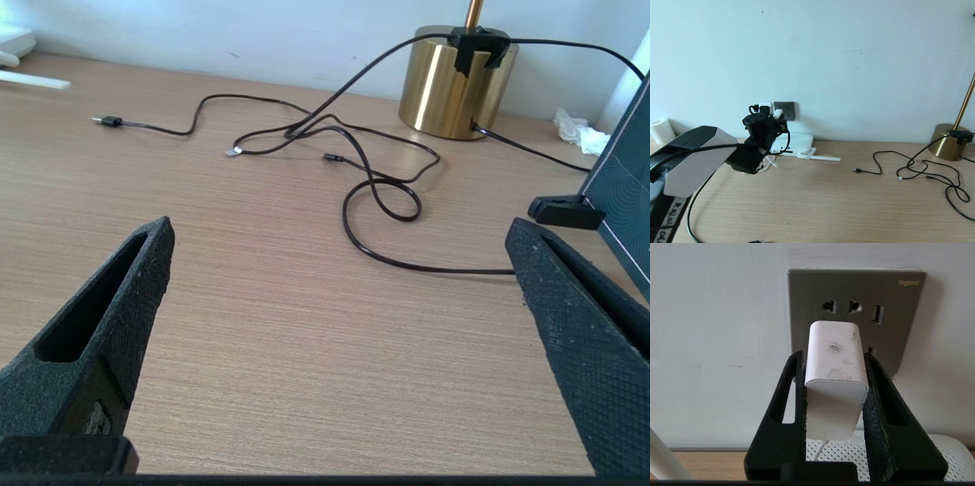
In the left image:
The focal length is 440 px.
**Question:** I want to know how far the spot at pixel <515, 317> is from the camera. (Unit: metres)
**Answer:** 0.31 metres.

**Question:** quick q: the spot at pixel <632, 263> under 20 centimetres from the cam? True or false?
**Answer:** False.

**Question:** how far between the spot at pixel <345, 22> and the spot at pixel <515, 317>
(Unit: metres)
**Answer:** 0.43 metres.

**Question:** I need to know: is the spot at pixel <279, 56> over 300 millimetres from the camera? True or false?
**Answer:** True.

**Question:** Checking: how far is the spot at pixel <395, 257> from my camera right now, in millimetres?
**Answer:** 349 millimetres.

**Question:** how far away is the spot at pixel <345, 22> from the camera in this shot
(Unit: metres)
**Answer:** 0.56 metres.

